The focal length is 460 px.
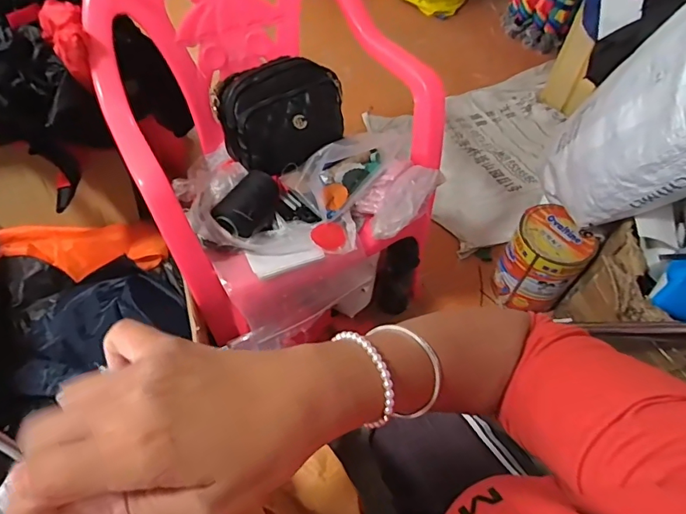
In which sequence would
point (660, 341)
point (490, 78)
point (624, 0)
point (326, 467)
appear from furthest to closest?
point (490, 78)
point (624, 0)
point (660, 341)
point (326, 467)

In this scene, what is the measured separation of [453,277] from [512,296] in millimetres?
145

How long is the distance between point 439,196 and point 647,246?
52.2 centimetres

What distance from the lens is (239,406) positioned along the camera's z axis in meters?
0.19

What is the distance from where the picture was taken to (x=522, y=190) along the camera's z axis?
1.19 meters

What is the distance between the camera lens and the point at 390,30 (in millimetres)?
1825

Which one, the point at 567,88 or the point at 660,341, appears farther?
the point at 567,88

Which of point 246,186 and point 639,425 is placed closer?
point 639,425

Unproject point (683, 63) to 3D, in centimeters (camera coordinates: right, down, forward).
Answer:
(46.6, -26.6, 63.1)

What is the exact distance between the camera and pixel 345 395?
227mm

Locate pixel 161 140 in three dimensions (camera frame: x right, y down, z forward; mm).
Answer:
(-461, -295, 1164)

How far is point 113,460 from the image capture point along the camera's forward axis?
0.553 feet

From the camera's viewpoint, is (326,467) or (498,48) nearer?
(326,467)

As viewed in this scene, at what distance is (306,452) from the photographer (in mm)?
204

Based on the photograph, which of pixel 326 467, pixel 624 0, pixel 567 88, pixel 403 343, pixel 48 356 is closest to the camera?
pixel 403 343

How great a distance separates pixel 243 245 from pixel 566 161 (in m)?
0.63

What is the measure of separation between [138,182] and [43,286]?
0.53m

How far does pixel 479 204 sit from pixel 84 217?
0.94 meters

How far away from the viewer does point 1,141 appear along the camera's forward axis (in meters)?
0.66

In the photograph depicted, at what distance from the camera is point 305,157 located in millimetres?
756

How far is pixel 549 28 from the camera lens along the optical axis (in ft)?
4.85

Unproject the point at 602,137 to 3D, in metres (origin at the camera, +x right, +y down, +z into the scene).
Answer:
(0.433, -0.198, 0.766)

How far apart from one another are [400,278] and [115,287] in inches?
23.48
